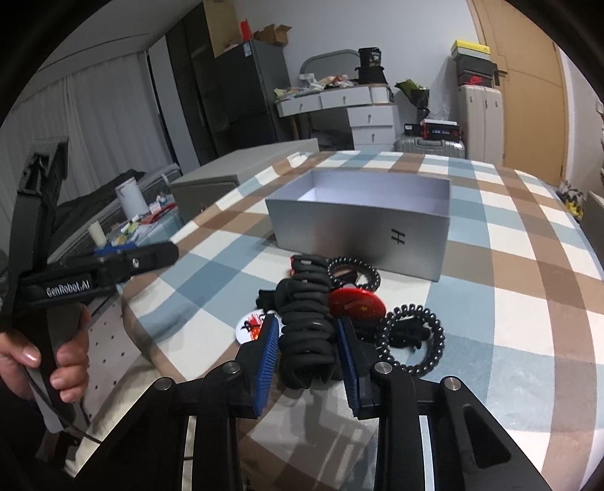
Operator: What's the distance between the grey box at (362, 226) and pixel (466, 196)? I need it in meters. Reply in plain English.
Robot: I get 0.244 metres.
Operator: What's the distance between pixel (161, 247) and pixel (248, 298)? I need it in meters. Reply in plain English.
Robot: I get 0.102 metres.
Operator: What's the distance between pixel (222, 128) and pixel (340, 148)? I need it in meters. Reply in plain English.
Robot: I get 1.301 metres.
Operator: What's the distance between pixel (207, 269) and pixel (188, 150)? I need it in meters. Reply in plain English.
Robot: I get 2.988 metres.
